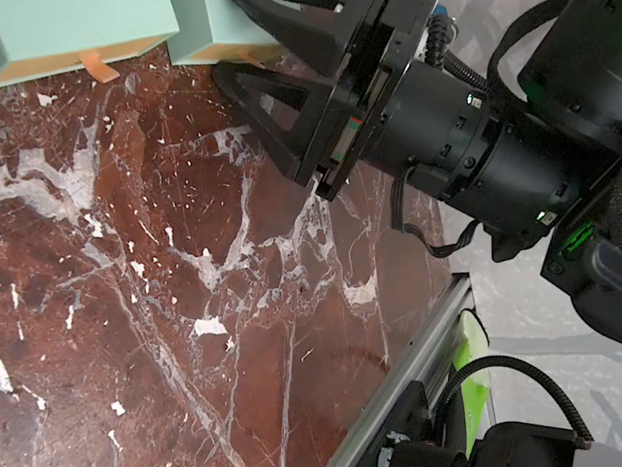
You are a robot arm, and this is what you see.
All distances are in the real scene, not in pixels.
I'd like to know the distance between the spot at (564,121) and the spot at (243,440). The Euclidean distance from the spot at (564,121) to the spot at (243,440) measures 236 millimetres.
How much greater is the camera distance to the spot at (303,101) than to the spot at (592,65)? Subtracting the depth of the spot at (592,65) from that of the spot at (303,101) gives 81 millimetres.
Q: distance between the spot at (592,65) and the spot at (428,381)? Going straight from the spot at (592,65) to the spot at (428,381) covers 375 millimetres.
